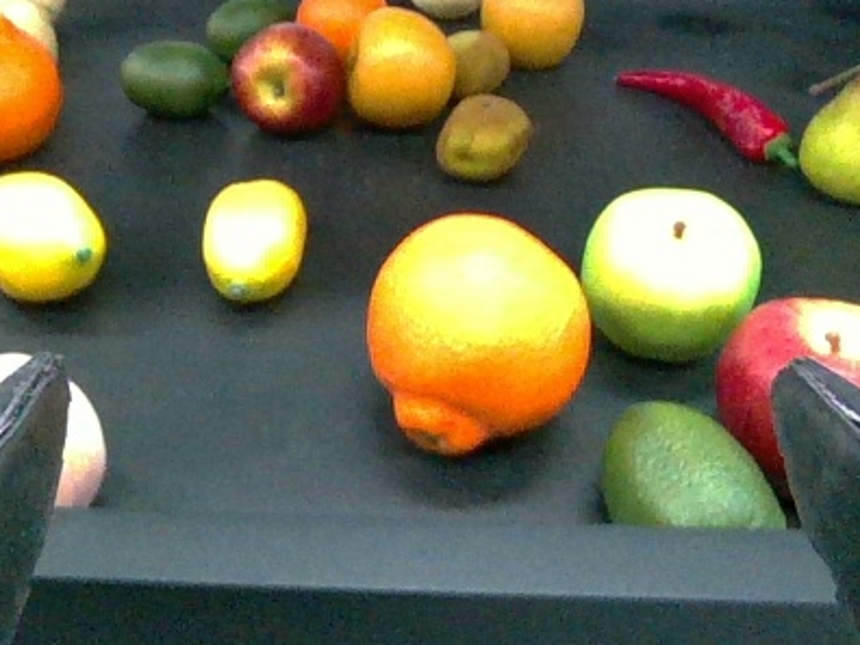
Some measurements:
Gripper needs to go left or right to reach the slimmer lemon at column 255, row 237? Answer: Left.
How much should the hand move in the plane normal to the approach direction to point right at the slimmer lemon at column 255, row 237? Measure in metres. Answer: 0.057 m left, 0.188 m down.
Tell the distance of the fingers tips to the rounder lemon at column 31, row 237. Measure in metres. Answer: About 0.392 m.
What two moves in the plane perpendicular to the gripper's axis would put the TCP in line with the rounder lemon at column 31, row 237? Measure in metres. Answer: 0.172 m left, 0.176 m down.
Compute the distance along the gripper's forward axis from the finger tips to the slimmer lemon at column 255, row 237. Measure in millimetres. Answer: About 323 mm.
